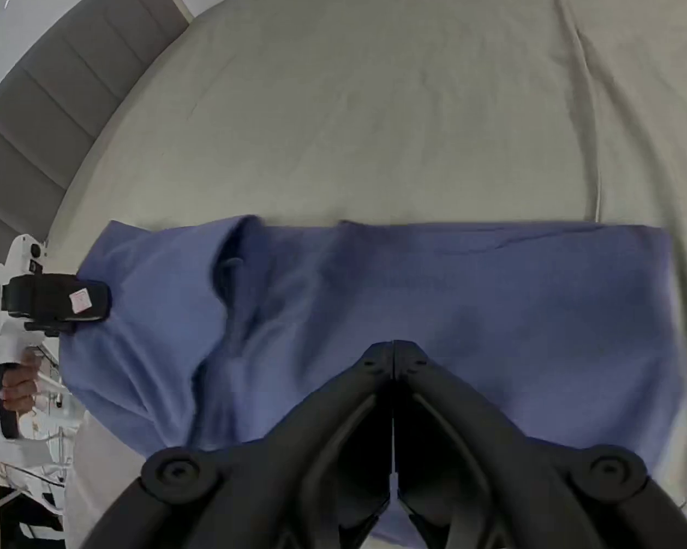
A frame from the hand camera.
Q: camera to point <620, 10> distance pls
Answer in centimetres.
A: 15.8 cm
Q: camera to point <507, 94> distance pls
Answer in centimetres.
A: 18.6 cm
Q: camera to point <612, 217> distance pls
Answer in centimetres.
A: 13.0 cm
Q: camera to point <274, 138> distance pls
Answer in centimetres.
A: 26.9 cm
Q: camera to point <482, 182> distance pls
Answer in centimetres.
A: 17.3 cm
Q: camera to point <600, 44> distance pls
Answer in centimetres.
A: 15.9 cm
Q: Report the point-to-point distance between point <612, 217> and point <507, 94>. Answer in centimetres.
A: 12.6 cm
